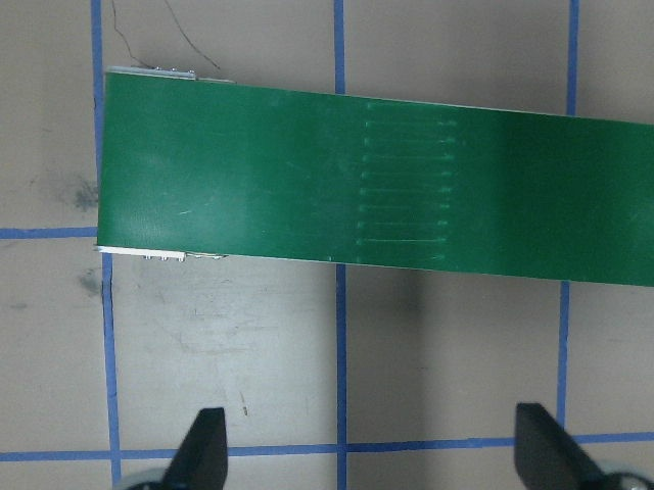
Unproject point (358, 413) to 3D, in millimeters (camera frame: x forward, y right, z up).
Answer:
(509, 29, -183)

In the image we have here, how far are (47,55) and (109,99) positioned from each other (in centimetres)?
12.9

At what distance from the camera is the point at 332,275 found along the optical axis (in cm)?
49.8

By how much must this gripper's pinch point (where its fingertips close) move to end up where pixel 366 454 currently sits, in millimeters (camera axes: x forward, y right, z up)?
(352, 26, -171)

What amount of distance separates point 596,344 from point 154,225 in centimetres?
47.2

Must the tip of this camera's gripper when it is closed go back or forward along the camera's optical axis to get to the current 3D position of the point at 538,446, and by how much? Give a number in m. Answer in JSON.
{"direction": "back", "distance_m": 0.031}

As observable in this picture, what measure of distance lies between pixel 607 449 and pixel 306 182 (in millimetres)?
448

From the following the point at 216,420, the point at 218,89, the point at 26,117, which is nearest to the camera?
the point at 216,420

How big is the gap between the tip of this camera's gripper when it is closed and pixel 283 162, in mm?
295

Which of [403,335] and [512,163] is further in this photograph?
[403,335]

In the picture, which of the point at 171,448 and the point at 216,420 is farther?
the point at 171,448

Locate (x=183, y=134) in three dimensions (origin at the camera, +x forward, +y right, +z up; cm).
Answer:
(41.3, -12.9, 9.6)

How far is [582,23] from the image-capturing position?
490mm

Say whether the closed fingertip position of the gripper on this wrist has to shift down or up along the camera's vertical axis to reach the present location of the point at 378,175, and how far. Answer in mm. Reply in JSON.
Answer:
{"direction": "up", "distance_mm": 120}

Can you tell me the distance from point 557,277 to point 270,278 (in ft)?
0.914

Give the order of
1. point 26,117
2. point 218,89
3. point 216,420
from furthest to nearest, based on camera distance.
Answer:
point 26,117 > point 218,89 > point 216,420

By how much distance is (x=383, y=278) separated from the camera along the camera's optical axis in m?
0.500

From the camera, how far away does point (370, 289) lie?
1.641 feet

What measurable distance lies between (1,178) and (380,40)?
16.11 inches

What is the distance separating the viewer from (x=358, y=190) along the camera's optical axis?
0.423m

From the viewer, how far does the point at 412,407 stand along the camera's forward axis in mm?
511

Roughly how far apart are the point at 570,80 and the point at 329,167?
0.282 meters

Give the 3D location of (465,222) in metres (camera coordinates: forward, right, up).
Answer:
(0.429, 0.121, 0.020)

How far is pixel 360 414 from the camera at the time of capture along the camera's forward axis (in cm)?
50.9

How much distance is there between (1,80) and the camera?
46.9 centimetres

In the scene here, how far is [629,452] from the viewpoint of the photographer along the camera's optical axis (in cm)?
52.6
